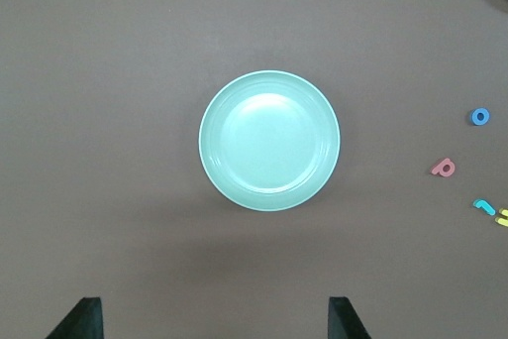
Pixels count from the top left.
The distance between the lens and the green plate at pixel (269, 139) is 22 in.
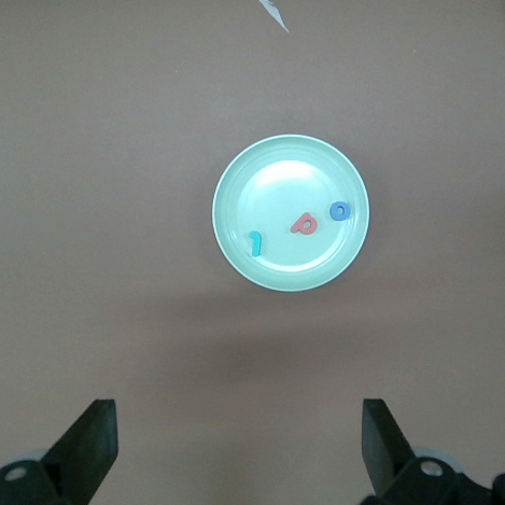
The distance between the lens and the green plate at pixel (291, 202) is 21 in.
